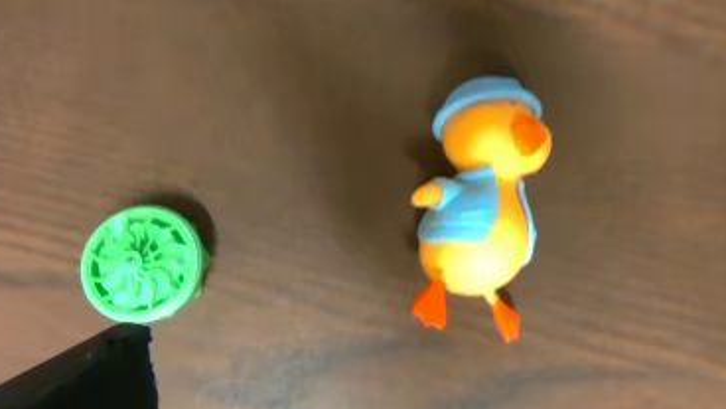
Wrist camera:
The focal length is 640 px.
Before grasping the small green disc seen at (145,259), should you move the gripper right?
No
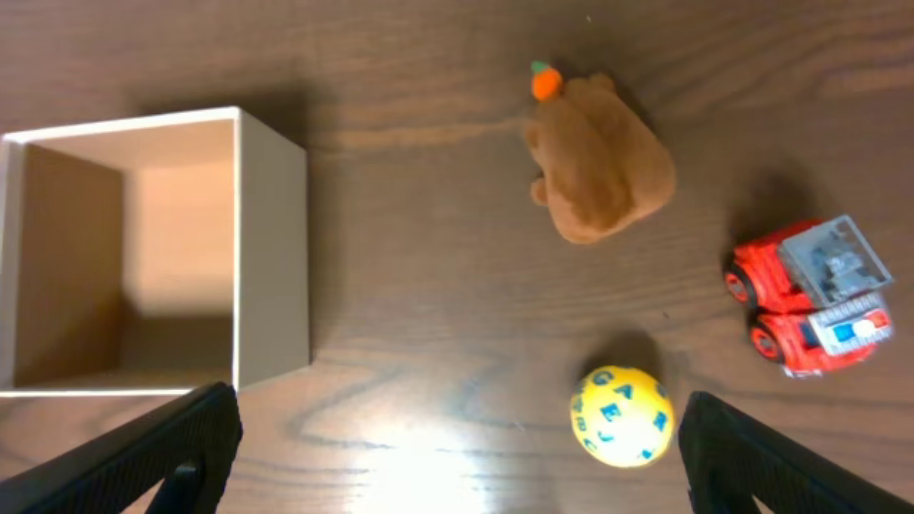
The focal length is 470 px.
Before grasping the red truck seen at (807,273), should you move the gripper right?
Yes
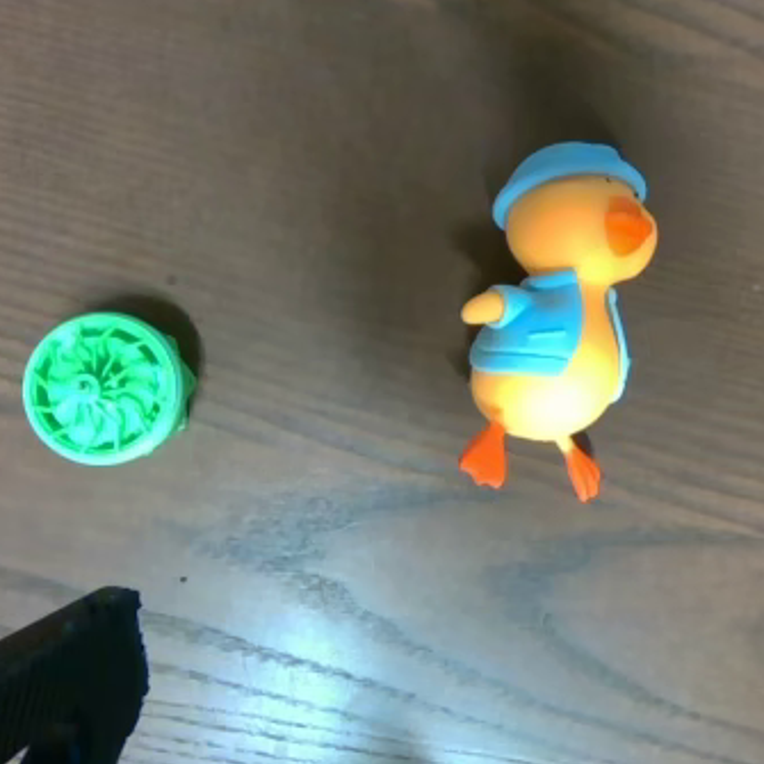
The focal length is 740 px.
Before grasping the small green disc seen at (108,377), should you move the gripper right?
No
